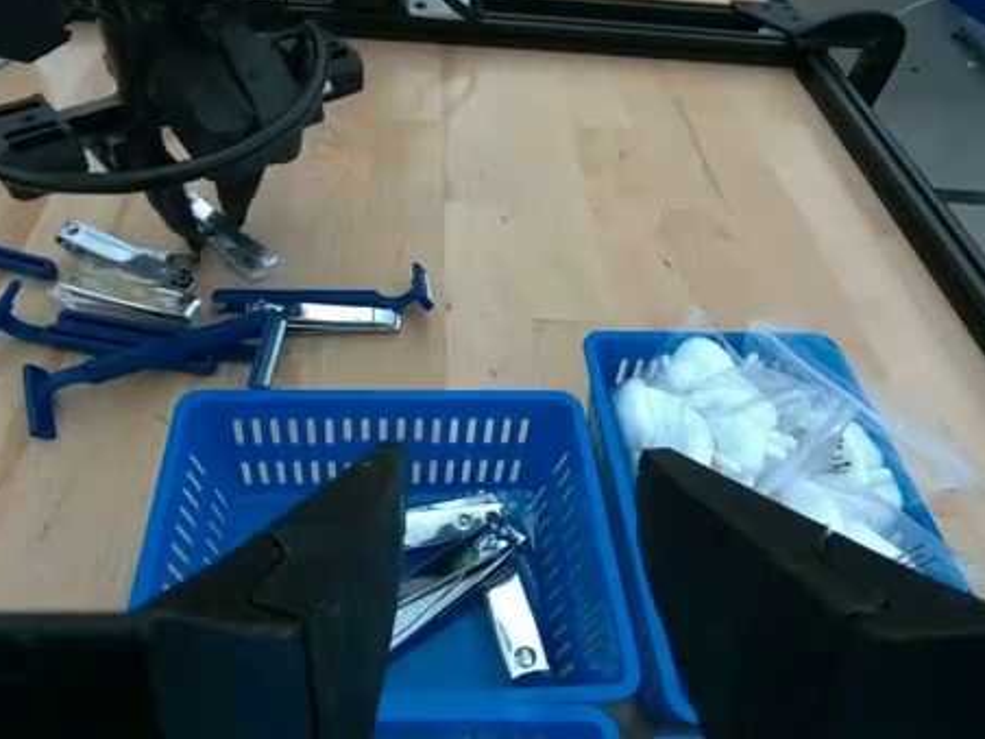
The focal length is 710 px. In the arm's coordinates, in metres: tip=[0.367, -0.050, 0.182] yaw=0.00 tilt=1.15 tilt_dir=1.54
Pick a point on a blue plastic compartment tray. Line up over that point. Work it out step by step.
Blue plastic compartment tray: at (262, 443)
Spot straight below the gripper: (457, 724)
Offset right in the picture ≈ -0.073 m
Offset up in the picture ≈ 0.106 m
Picture right, in the arm's axes = (cos(yaw), sin(yaw)) = (cos(0.00), sin(0.00)) = (1.000, 0.000)
Picture up, in the arm's axes = (-sin(yaw), cos(yaw)) = (0.000, 1.000)
Move = offset right × picture right + offset up × picture up = -0.073 × (1.000, 0.000) + 0.106 × (0.000, 1.000) = (-0.073, 0.106) m
Target = tip + move = (0.367, -0.050) + (-0.073, 0.106) = (0.294, 0.056) m
Distance to move = √((-0.073)² + 0.106²) = 0.129 m
Lined up before moving (within 0.02 m)? 0.129 ≥ 0.02, so no
